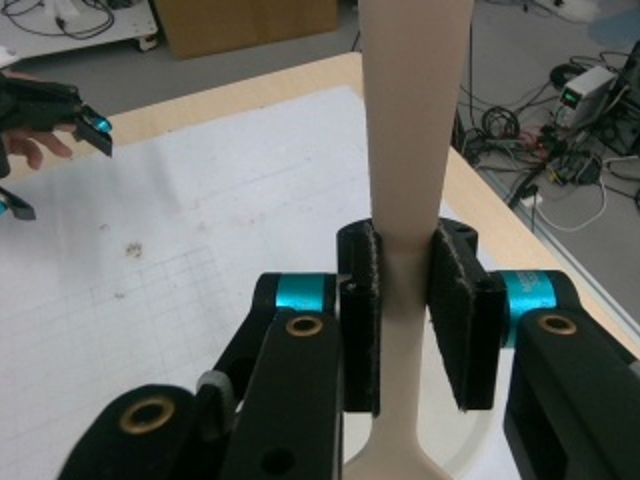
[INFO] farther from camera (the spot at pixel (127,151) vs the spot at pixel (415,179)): the spot at pixel (127,151)
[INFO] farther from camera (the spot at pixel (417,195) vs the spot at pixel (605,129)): the spot at pixel (605,129)
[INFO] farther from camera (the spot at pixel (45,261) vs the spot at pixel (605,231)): the spot at pixel (605,231)
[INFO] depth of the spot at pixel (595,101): 1431mm
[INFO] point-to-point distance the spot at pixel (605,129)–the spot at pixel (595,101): 107mm
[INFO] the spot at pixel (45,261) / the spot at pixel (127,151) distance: 174mm
